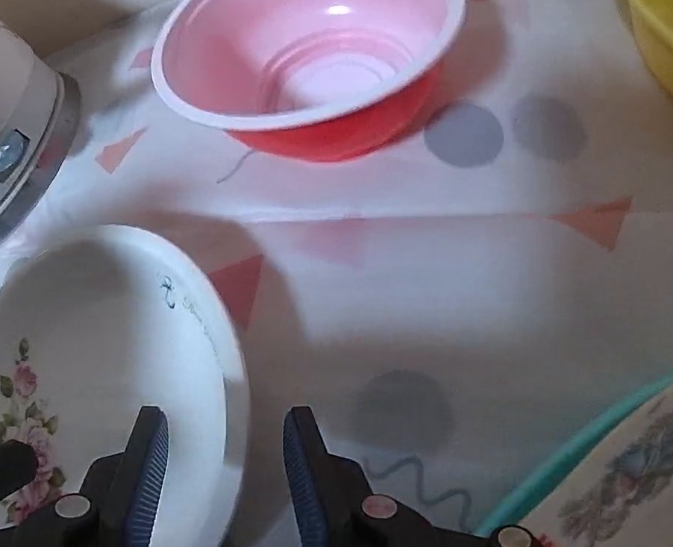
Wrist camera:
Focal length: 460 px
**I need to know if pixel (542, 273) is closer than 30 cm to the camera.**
yep

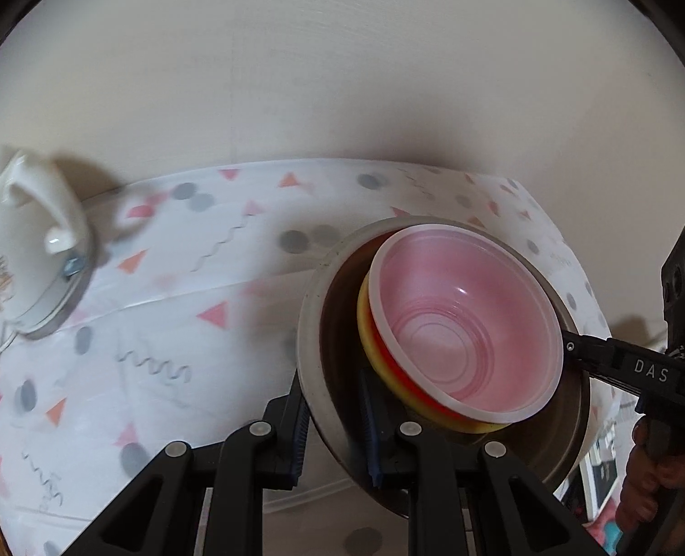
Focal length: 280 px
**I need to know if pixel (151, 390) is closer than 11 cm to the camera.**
nope

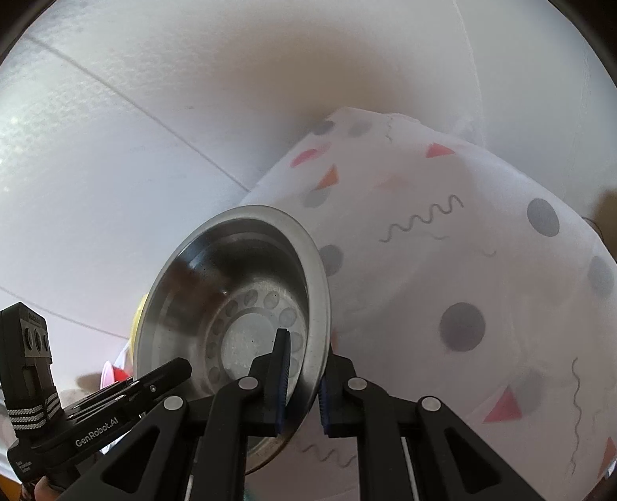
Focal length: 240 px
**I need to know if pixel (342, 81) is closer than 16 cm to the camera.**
nope

